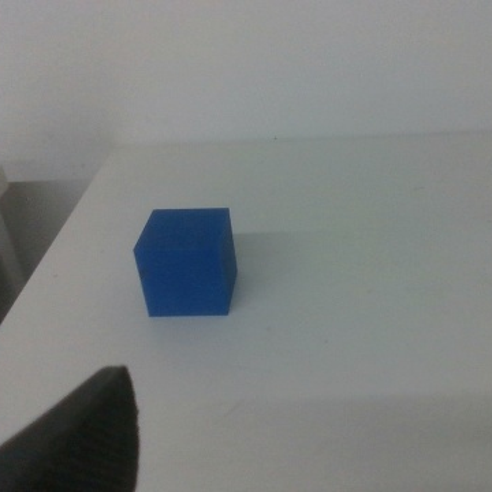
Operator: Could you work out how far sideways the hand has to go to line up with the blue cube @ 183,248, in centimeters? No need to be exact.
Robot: Left: 8 cm
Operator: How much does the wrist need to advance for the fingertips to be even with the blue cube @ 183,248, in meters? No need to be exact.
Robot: 0.24 m
